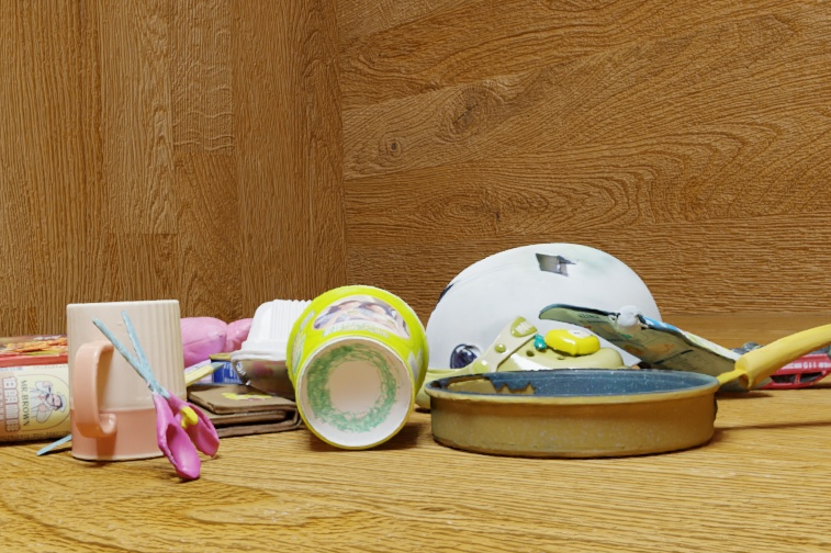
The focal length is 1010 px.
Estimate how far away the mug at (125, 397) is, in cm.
69.5
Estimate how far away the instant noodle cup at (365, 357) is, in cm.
72.5
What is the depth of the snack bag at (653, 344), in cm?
87.7
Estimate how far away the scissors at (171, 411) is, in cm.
62.6
